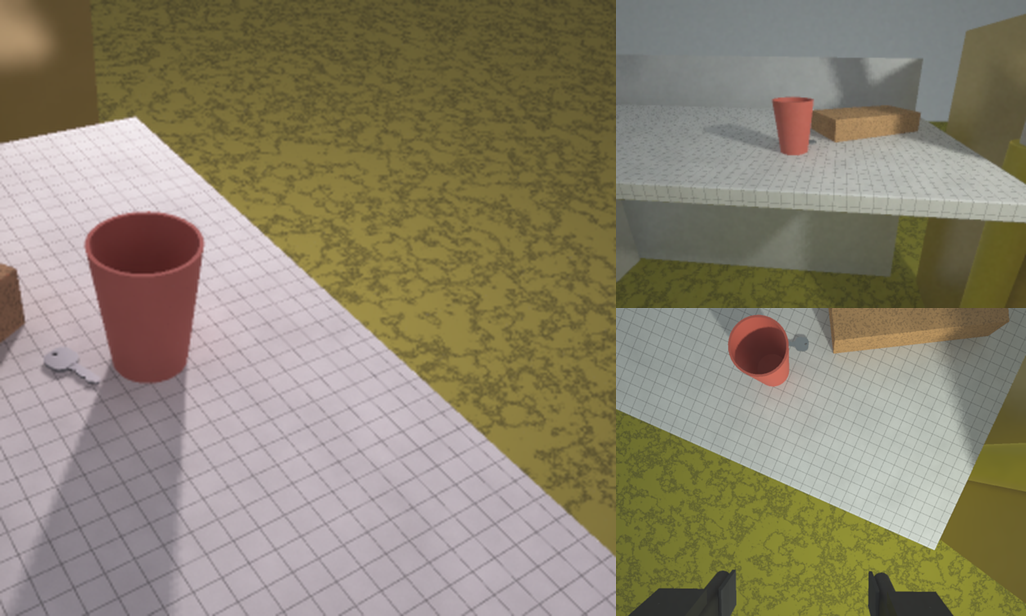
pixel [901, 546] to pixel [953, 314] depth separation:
0.934 m
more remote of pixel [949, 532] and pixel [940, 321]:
Pixel [949, 532]
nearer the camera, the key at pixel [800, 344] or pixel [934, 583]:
The key at pixel [800, 344]
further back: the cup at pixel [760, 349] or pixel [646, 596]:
Pixel [646, 596]
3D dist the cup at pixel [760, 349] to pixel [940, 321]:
0.272 m
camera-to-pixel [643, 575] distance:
1.341 m
